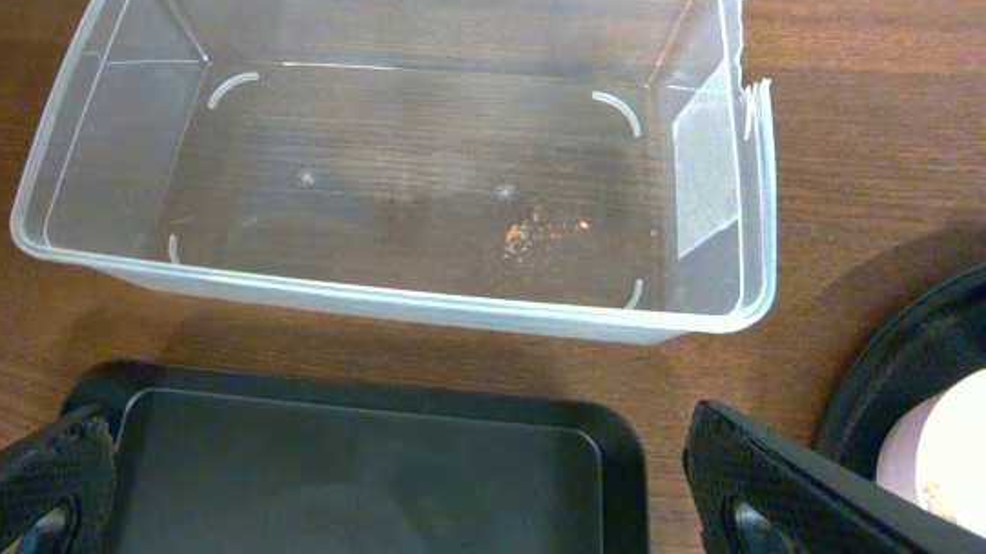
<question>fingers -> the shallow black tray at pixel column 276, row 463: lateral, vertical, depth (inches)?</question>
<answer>Head 3 inches to the left, 7 inches down and 6 inches forward.</answer>
